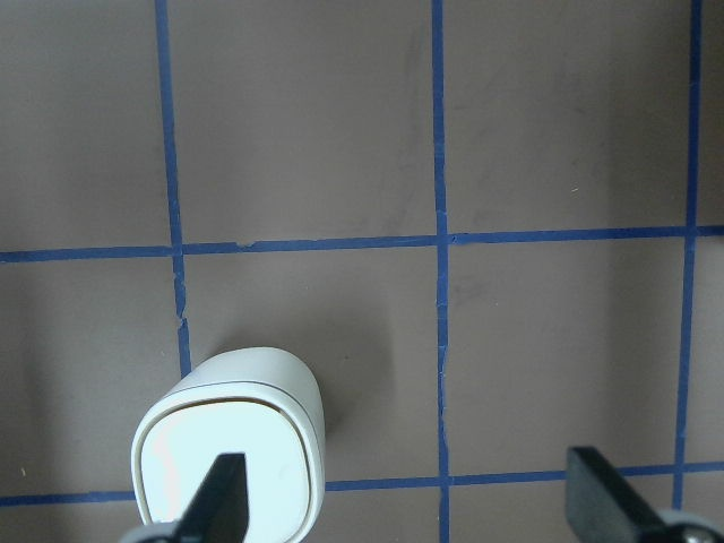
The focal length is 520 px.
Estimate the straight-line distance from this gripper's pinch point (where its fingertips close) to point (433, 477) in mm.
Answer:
387

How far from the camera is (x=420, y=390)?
50.2cm

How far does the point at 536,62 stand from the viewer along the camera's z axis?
46.6cm

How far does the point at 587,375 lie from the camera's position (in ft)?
1.660

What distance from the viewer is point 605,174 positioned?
18.97 inches

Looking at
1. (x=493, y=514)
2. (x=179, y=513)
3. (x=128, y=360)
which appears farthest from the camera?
(x=493, y=514)

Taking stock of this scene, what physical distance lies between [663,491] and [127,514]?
53.3 centimetres

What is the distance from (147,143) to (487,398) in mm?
392

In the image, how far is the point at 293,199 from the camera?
47.4 centimetres

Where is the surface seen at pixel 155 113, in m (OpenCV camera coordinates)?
(-0.187, -0.135, 0.458)

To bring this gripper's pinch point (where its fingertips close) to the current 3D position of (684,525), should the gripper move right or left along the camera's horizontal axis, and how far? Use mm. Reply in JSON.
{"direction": "right", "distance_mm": 53}

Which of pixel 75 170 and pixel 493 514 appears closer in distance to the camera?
pixel 75 170

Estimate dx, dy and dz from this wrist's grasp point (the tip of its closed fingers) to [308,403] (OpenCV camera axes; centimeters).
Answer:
(-5.8, 4.5, 24.7)

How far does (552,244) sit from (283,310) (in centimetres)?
25.9

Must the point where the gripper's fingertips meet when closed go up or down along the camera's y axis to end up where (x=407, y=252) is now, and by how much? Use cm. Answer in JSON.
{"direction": "up", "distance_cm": 7.4}

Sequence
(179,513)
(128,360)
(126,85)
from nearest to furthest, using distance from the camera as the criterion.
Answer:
(179,513)
(126,85)
(128,360)

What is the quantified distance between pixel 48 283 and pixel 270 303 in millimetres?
203

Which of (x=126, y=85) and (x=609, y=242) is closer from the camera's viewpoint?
(x=126, y=85)

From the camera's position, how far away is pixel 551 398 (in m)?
0.508

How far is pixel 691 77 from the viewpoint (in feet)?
1.552

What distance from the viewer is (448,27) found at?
0.460m

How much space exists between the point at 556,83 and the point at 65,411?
1.795 ft

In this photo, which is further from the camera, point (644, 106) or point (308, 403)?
point (644, 106)

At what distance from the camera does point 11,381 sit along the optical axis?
0.487 meters

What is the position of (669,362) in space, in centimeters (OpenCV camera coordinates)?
(29.2, 9.2, 50.7)

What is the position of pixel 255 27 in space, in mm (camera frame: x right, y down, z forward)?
(-99, -209, 453)

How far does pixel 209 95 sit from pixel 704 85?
446mm
